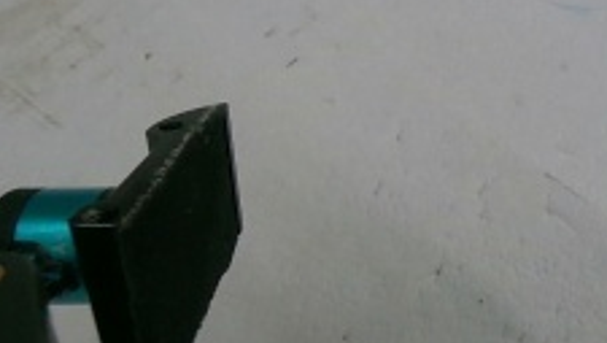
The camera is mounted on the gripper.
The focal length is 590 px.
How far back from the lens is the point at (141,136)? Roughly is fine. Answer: 0.17 m
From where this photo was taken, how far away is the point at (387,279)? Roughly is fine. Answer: 0.14 m
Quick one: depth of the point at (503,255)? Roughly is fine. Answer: 0.14 m
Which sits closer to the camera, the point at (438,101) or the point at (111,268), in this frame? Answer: the point at (111,268)
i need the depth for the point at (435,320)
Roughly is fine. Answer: 0.14 m
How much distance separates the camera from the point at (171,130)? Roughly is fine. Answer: 0.10 m
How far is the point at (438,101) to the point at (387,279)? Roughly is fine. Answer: 0.06 m
